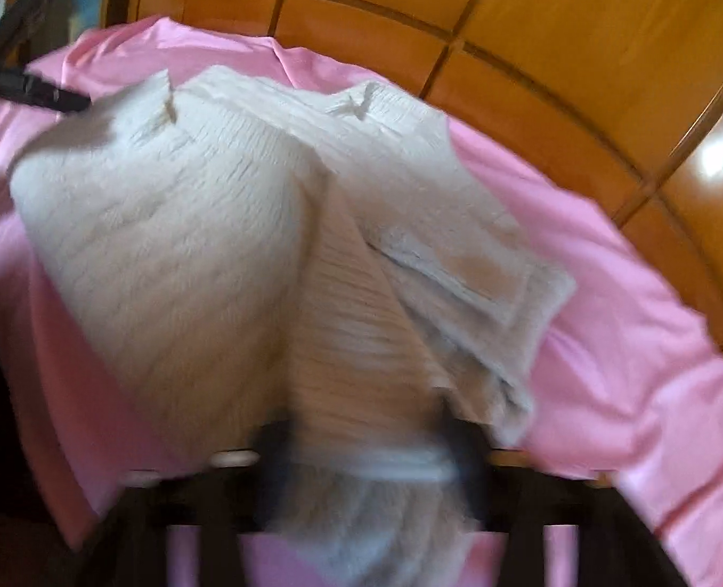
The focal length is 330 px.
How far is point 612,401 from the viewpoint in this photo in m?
0.219

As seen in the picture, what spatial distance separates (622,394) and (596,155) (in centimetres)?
38.3

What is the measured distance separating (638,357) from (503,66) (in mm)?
457

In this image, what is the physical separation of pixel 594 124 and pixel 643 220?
0.596 ft

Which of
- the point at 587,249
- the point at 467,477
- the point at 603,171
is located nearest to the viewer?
the point at 467,477

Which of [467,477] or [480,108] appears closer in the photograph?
[467,477]

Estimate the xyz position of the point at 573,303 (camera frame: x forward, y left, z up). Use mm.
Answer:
(260, -196, -6)

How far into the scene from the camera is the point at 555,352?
0.226m

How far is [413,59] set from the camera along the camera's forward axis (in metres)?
0.462

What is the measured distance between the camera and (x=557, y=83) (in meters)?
0.361

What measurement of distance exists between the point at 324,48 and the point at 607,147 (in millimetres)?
536

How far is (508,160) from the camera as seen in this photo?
0.366 meters

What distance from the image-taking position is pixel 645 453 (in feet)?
0.626

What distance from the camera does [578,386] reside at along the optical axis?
0.216 meters

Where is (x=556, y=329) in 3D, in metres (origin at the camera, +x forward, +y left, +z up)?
(0.234, -0.159, -0.027)

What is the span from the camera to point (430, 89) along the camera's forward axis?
48.1cm

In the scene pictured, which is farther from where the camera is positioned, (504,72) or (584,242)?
(504,72)

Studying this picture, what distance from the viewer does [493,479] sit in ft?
0.219

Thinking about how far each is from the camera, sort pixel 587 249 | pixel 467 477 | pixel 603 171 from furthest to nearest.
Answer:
pixel 603 171 → pixel 587 249 → pixel 467 477

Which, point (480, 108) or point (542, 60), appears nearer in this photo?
point (542, 60)

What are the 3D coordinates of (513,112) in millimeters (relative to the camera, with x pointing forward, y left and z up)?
(435, -240, 301)

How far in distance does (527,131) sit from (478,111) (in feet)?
0.288

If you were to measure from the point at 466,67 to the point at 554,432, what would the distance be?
0.531m
